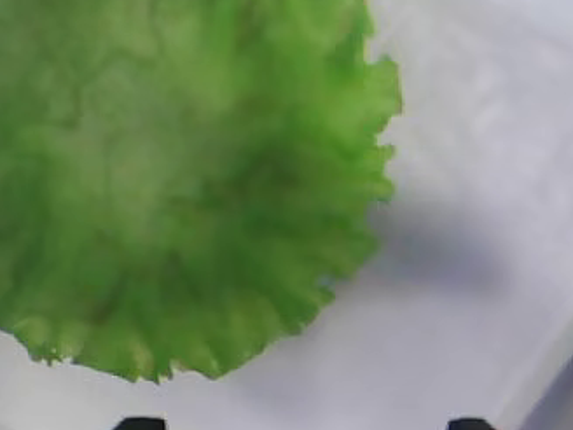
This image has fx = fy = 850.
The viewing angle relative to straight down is 20°.
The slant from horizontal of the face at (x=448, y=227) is 0°.
